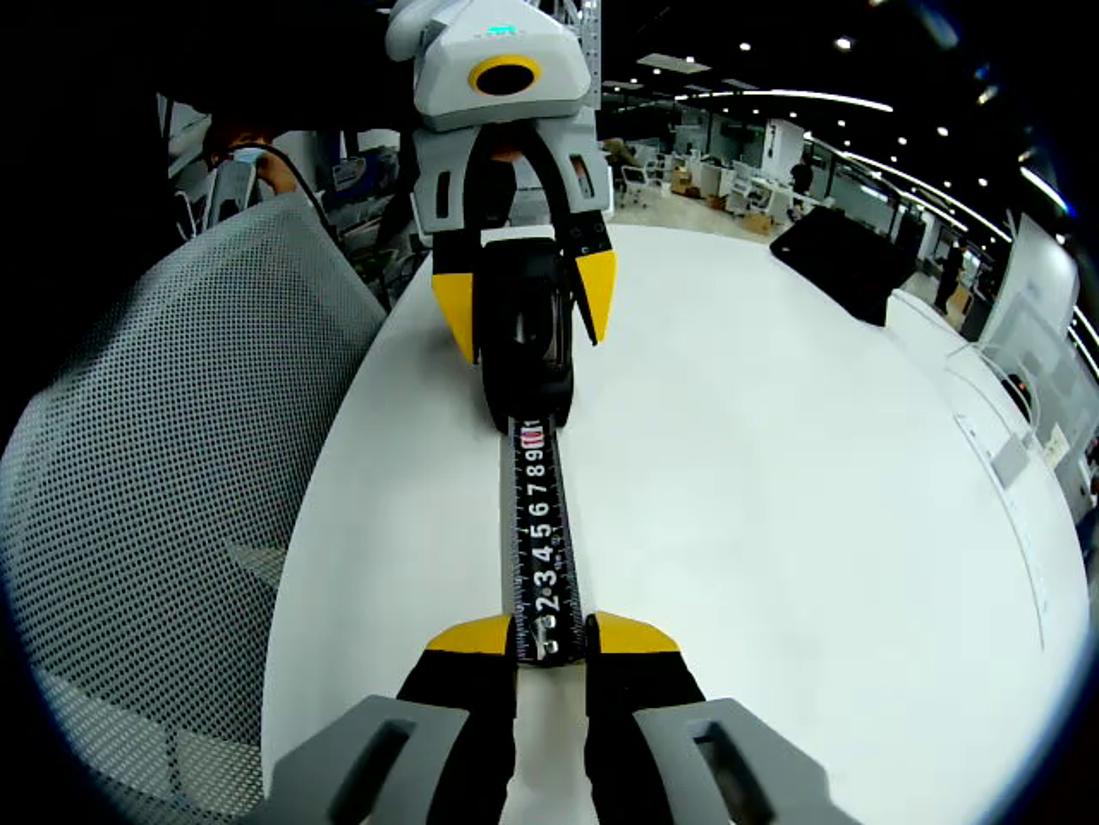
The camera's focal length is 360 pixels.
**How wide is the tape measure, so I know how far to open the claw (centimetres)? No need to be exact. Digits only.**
2

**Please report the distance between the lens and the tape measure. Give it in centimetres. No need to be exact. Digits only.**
12

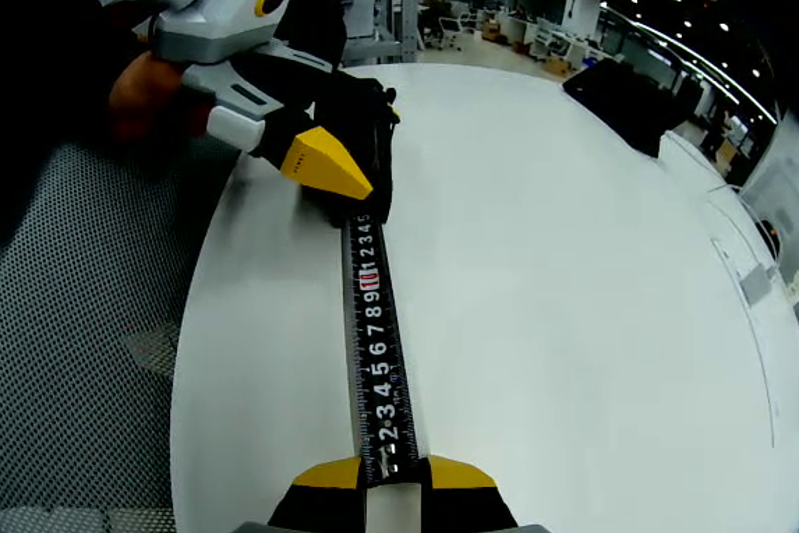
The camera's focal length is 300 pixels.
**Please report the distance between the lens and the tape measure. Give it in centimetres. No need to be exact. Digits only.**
12

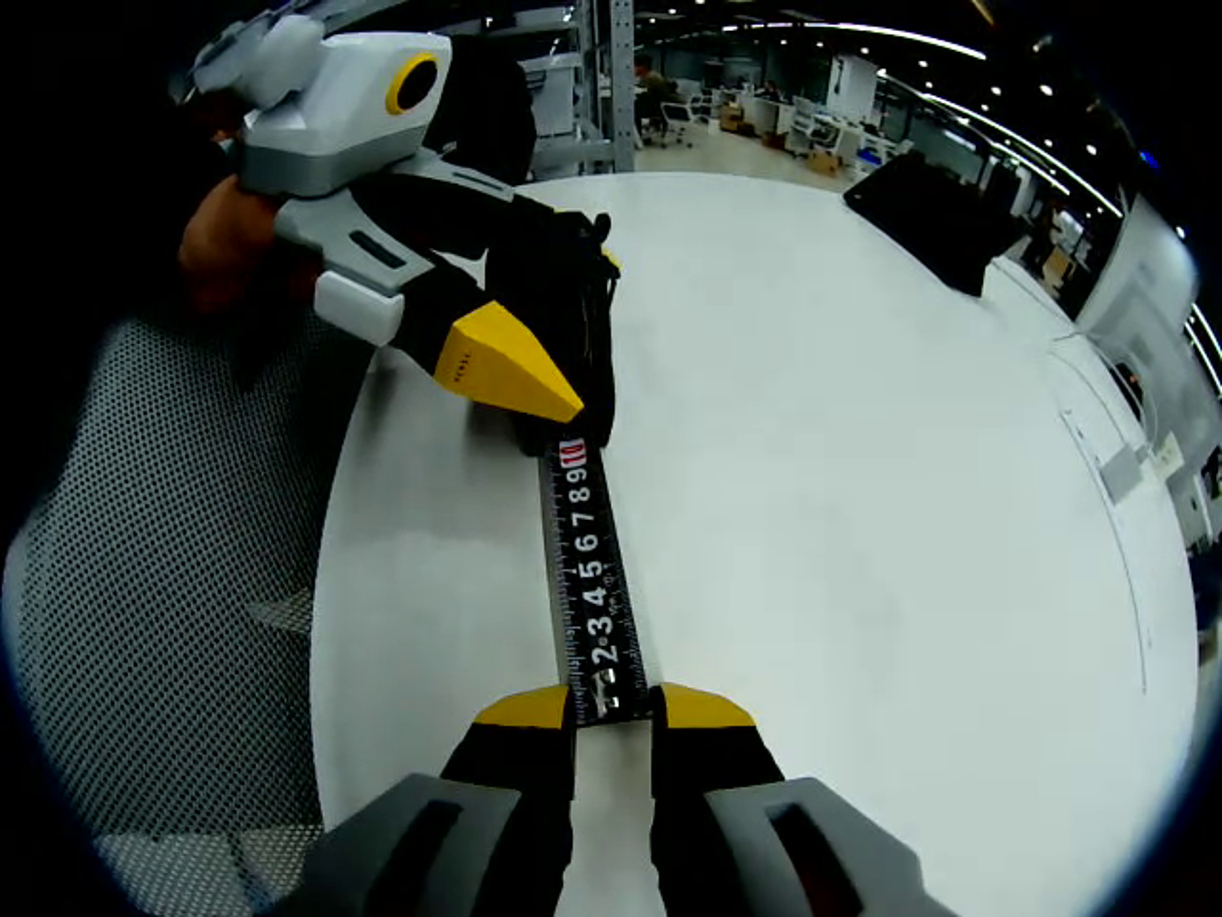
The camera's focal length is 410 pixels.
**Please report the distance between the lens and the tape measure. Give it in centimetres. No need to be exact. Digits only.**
11

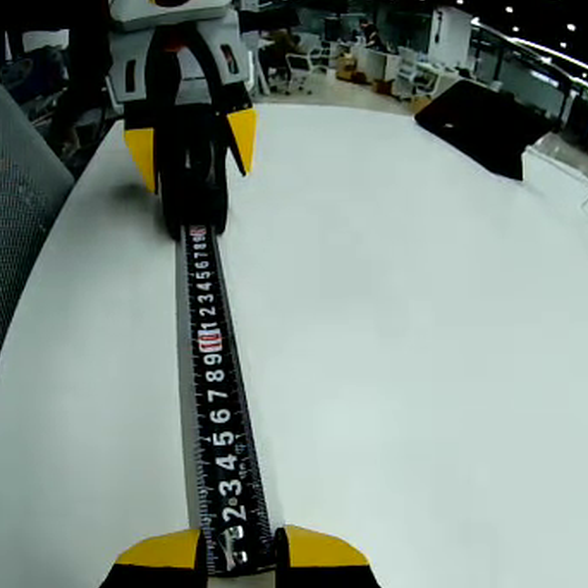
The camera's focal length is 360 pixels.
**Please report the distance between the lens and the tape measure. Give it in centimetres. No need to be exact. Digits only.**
12

